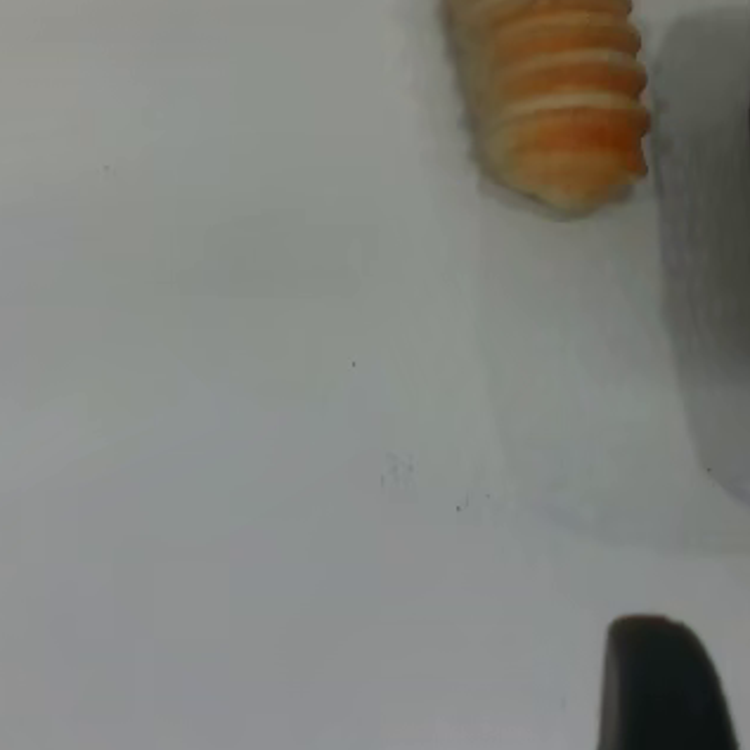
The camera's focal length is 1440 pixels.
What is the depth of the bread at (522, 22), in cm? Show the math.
True size ≈ 6.3 cm
Edges: (455, 37), (631, 0)
Apparent size = sqrt((631 - 455)^2 + (37 - 0)^2) = 180 px
Distance from the camera = focal length * true size / apparent size = 1440 * 6.3 / 180 = 50.4 cm
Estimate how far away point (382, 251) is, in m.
0.508
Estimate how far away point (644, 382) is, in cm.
50.1
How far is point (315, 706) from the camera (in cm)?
45.5
